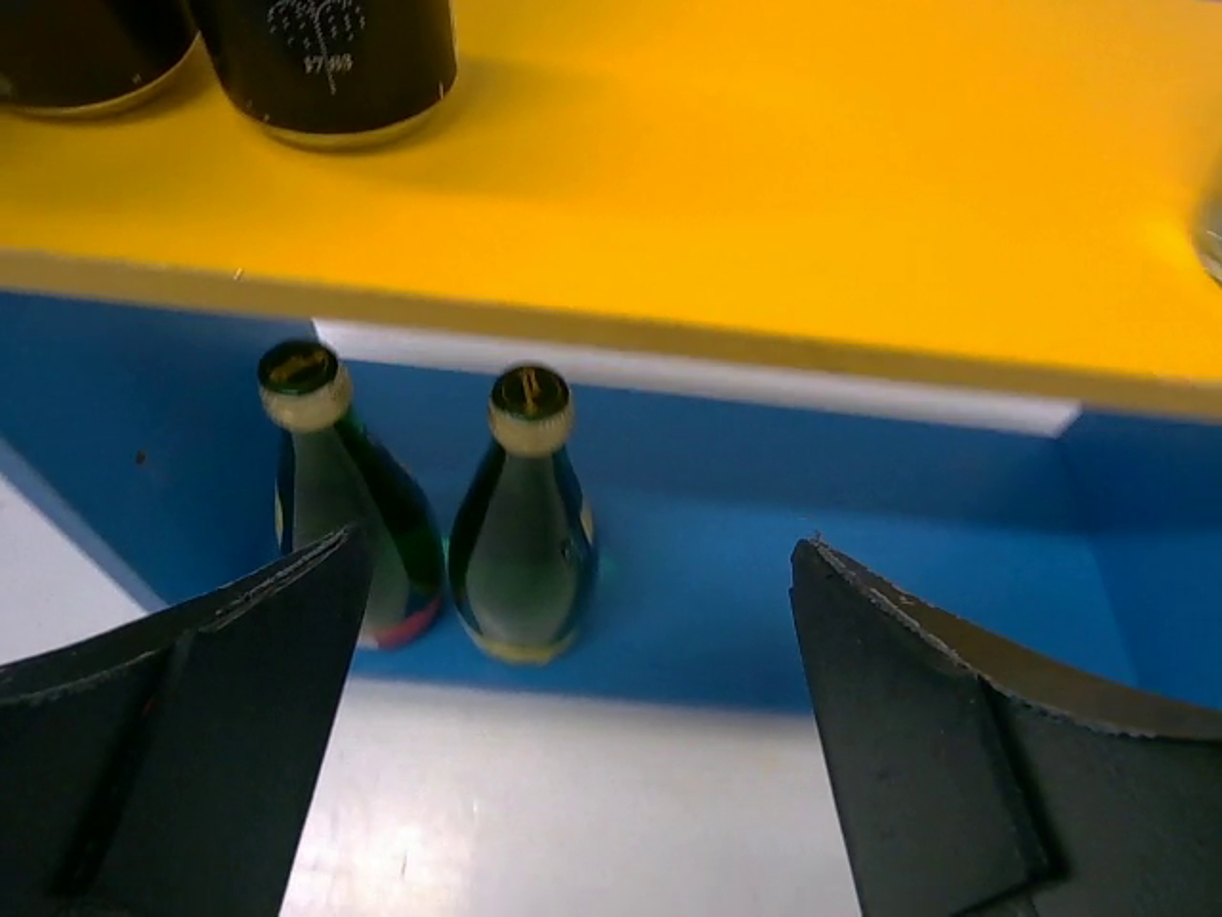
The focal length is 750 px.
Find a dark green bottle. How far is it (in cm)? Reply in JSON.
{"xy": [337, 478], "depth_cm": 26.9}
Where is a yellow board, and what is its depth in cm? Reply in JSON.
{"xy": [936, 190], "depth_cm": 19.6}
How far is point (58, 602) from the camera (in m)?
0.381
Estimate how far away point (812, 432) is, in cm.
48.1
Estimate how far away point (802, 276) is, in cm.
17.2
